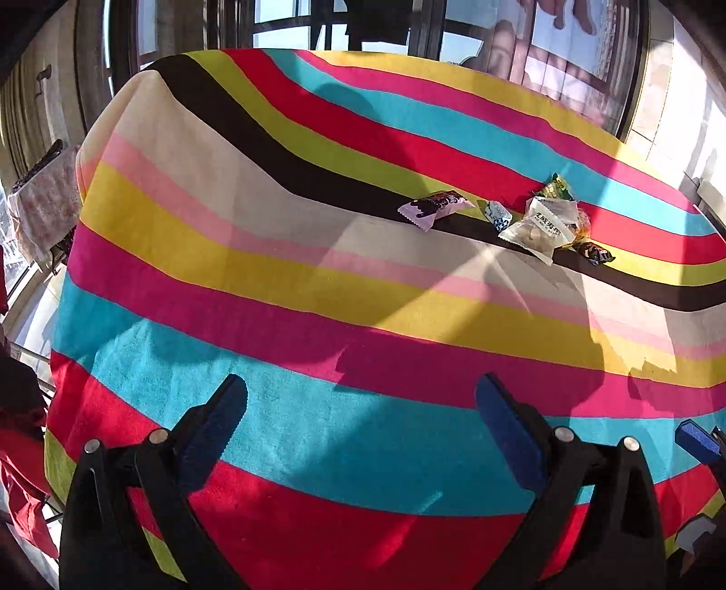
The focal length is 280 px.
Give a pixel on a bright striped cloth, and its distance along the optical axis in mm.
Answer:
(272,318), 179 mm

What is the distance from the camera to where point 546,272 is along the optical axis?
0.777ft

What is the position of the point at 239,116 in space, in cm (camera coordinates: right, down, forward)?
(-11.5, -17.1, 20.3)

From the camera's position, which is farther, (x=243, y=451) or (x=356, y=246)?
(x=356, y=246)

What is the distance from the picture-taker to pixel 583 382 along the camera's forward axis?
15.8 cm

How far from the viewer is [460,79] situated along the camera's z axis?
0.970 ft

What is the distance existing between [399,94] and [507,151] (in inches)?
6.68

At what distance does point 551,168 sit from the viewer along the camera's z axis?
30.3 cm

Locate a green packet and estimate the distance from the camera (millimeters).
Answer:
(556, 187), 292 millimeters

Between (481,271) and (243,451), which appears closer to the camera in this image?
(243,451)

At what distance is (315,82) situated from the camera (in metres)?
0.289

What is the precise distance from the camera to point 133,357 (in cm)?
14.5

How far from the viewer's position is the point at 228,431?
0.282 ft

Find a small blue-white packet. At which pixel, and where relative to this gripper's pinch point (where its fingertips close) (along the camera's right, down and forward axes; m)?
(497, 216), offset (0.147, -0.124, 0.139)

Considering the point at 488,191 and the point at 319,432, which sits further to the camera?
the point at 488,191

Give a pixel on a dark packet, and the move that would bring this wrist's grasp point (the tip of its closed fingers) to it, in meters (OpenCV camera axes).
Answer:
(595, 252), offset (0.284, -0.091, 0.118)

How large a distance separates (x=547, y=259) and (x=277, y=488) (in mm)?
294

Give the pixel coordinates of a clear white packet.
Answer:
(538, 232)

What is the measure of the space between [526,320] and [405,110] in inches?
12.04

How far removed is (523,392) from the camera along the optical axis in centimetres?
15.4

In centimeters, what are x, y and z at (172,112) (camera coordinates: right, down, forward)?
(-15.3, -15.0, 14.8)

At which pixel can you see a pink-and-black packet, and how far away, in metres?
(434,207), 0.254 metres

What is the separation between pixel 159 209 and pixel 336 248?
0.505ft
